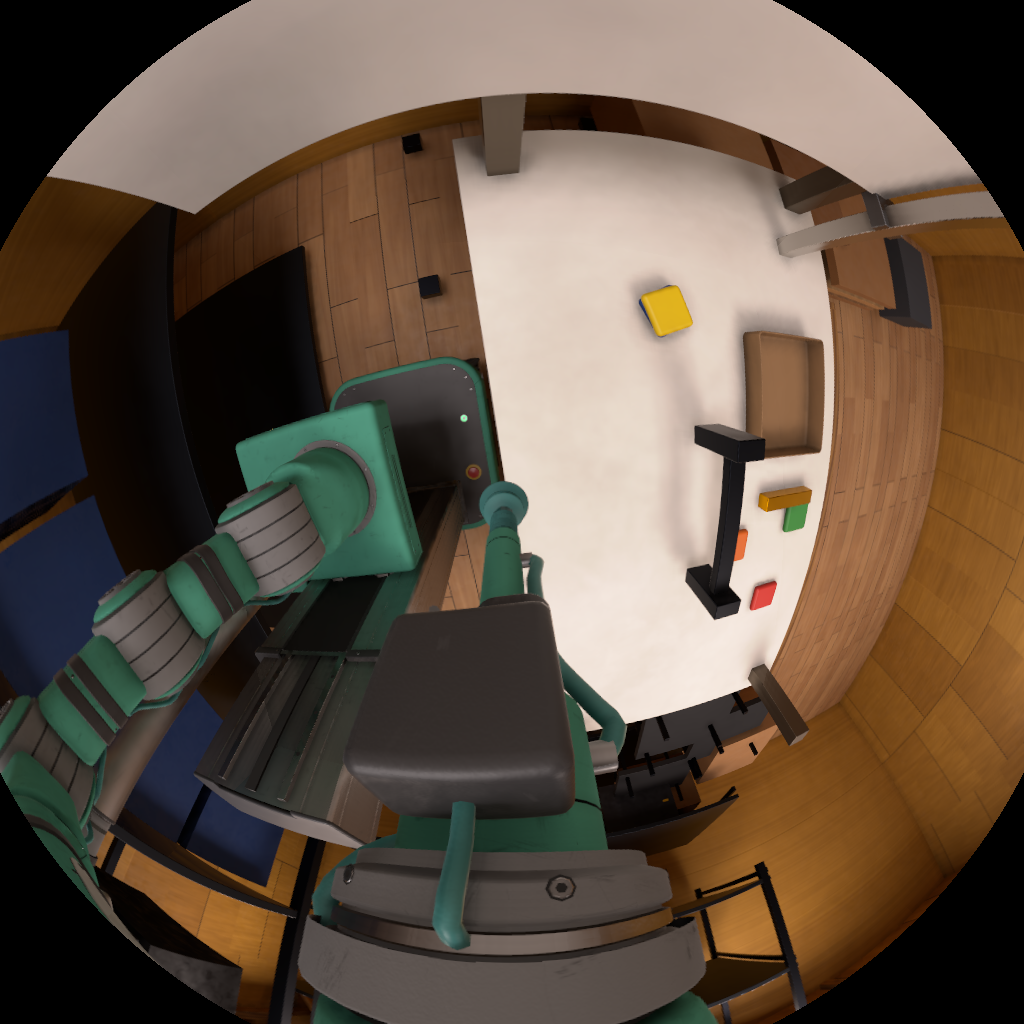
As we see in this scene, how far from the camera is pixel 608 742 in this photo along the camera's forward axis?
6.8 cm

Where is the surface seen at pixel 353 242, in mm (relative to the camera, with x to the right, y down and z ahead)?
(-601, -1022, 935)

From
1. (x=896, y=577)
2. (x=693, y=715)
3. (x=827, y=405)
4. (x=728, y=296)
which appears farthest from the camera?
(x=896, y=577)

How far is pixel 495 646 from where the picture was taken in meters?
0.053

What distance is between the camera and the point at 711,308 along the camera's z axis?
0.435 metres

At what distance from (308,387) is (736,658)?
1649 mm

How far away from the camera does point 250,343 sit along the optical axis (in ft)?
3.242

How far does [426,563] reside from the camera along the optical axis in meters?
0.617

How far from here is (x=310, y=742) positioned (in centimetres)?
27.1

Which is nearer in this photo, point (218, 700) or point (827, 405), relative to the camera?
point (827, 405)

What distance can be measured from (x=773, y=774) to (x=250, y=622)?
4357 mm

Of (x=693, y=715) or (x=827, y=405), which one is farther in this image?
(x=693, y=715)

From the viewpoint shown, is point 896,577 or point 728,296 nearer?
point 728,296

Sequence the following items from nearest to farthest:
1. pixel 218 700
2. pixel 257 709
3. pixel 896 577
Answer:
pixel 257 709 → pixel 218 700 → pixel 896 577

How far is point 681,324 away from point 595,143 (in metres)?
0.357

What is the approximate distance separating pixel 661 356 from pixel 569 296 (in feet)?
0.558

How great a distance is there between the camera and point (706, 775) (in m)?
1.497

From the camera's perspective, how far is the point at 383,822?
93.28 inches

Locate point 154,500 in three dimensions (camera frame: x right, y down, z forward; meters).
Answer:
(-0.889, -0.029, 0.531)

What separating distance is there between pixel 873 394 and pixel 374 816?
2630 mm

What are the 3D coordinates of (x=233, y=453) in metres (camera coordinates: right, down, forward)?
(-1.216, -0.255, 1.155)

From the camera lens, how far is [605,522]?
1.891 ft

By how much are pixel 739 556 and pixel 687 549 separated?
12.8 centimetres
